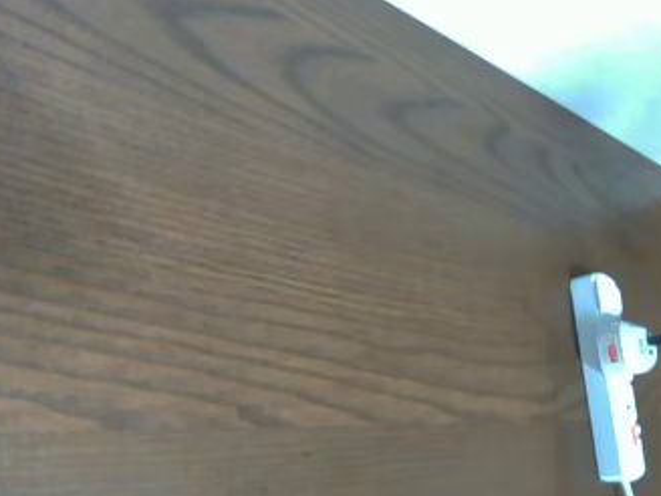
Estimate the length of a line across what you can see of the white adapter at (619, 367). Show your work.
Real size ≈ 20.4 cm
Opposite edges: (605, 276), (638, 479)
Size in the image = √((638 − 605)² + (479 − 276)²) = 206 px
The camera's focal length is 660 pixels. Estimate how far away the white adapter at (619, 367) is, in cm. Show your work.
Distance from the camera = focal length × real size / size in the image = 660 × 20.4 / 206 = 65.4 cm
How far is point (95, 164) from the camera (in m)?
0.343
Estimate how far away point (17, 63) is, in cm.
32.3
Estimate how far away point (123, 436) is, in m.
0.326
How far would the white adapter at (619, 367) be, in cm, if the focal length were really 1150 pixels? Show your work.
Distance from the camera = focal length × real size / size in the image = 1150 × 20.4 / 206 = 113.9 cm
